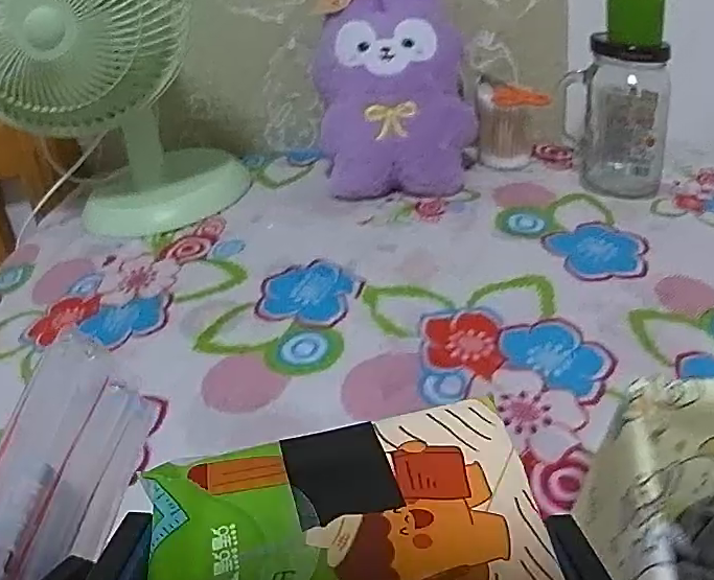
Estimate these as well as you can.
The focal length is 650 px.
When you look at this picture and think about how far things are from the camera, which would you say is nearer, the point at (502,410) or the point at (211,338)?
The point at (502,410).
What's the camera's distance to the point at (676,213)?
51.1 cm.
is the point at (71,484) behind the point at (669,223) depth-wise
No.
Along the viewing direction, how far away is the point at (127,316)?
44.7 cm.
